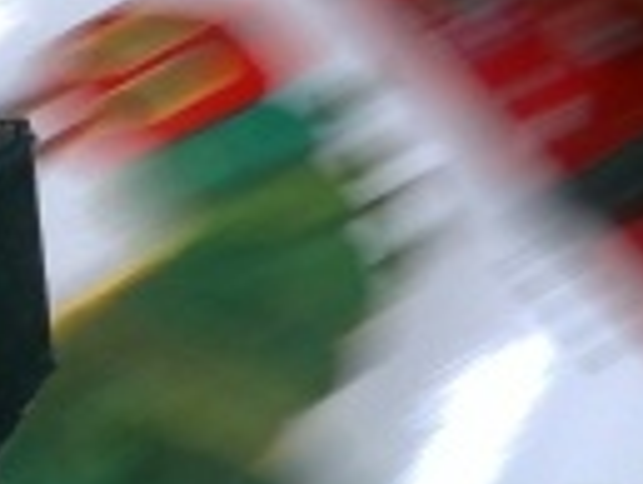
What's the distance from my viewpoint to point (590, 17)? Use a full sentence.
Answer:
Point (590, 17) lies at roughly 0.244 meters from the camera.
Estimate the camera's range to point (42, 481). Use a full sentence.
Answer:
The range from the camera to point (42, 481) is 0.153 meters.
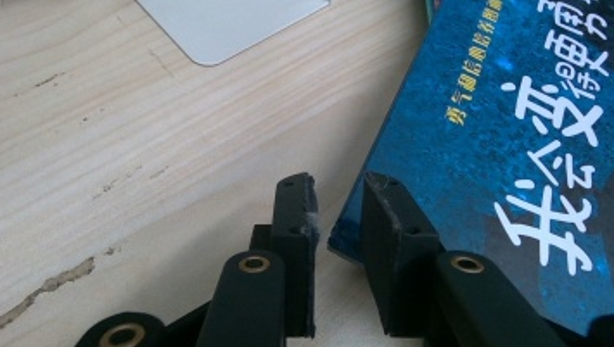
What's the distance from my viewpoint to the blue book at pixel (528, 118)? Use a full sentence.
Answer:
The blue book at pixel (528, 118) lies at roughly 0.165 meters from the camera.
Estimate the camera's range to point (30, 273). Use a full sentence.
Answer:
The range from the camera to point (30, 273) is 0.127 meters.
